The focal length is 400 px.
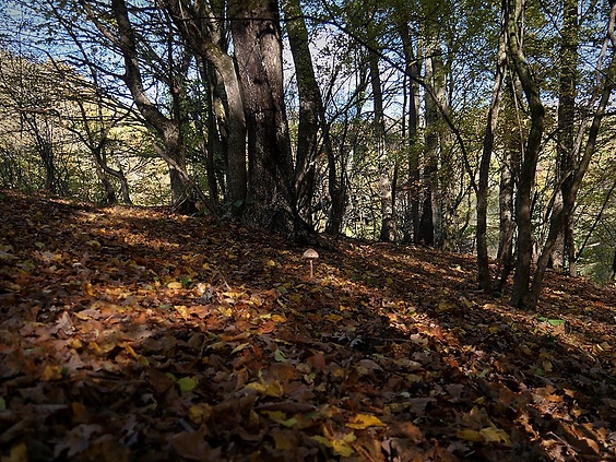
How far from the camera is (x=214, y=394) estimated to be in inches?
76.1

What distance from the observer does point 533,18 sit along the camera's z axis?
9326mm

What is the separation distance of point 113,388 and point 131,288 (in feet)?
5.75

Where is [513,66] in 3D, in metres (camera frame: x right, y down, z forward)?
(2.72, -2.18, 5.36)

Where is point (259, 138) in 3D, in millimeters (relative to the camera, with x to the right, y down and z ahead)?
(-838, -1599, 6964)

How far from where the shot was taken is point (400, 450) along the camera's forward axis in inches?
72.8

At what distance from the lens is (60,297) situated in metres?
2.73

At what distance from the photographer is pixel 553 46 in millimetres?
8944

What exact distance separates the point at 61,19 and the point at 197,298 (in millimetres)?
6729

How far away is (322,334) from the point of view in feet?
10.7

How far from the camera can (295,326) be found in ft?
10.9

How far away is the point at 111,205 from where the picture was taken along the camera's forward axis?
820cm

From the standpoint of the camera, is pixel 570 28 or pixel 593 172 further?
pixel 593 172

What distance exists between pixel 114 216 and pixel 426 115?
1091cm

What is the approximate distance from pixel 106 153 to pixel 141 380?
13694 millimetres

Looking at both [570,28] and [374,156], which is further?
[374,156]

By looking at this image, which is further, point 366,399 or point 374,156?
point 374,156

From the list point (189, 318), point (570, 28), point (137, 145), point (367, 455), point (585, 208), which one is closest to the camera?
point (367, 455)

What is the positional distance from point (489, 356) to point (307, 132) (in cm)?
676

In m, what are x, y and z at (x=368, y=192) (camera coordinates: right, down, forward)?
(3.05, -1.93, 20.42)

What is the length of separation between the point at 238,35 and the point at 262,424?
22.4ft

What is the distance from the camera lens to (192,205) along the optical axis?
8331 millimetres

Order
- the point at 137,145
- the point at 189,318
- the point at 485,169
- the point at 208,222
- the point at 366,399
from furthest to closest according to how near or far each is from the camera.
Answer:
1. the point at 137,145
2. the point at 208,222
3. the point at 485,169
4. the point at 189,318
5. the point at 366,399
